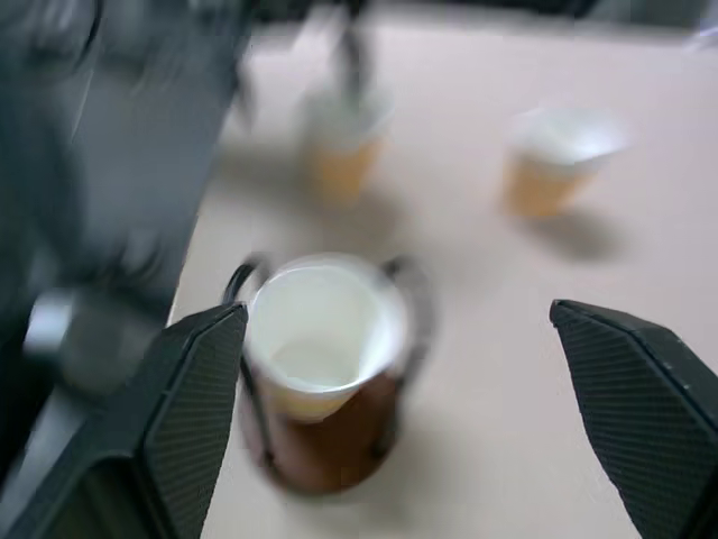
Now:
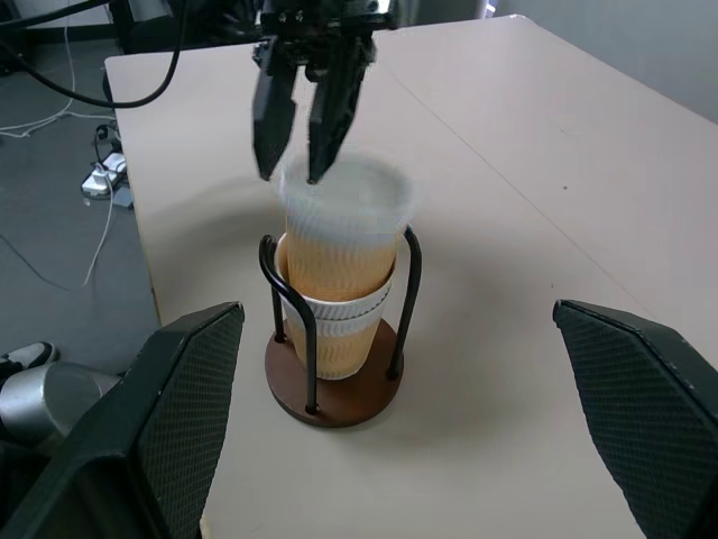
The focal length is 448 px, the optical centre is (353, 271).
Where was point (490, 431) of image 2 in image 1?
out of view
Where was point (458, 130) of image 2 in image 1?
[596, 173]
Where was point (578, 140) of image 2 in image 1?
out of view
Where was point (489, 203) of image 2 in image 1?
[596, 277]
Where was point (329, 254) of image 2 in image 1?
moved
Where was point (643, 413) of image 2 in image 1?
on the gripper
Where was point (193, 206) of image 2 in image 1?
[265, 177]
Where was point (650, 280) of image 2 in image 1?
out of view
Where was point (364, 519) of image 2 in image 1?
out of view
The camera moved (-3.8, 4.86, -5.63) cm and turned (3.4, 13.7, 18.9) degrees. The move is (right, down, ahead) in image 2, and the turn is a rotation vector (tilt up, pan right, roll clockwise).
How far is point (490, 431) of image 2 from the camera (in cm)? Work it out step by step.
Same point in image 1: out of view, so can't triangulate
Depth by eye ≈ 30.3 cm
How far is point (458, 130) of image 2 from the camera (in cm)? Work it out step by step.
Same point in image 1: (596, 173)
Lens distortion: small
Without the rotation = (596, 173) rotated by (-3.4, -13.7, -18.9) degrees = (436, 157)
Shift in y = 157 - 130 = 27 px
Pixels from centre = 157 - 271 = -114 px
Depth = (focal length × move down - pixels from centre × move ahead) / shift = (448 × 4.86 - (-114) × (-5.63)) / 27 = (2177.28 - 641.82) / 27 = 1535.46 / 27 = 56.9 cm
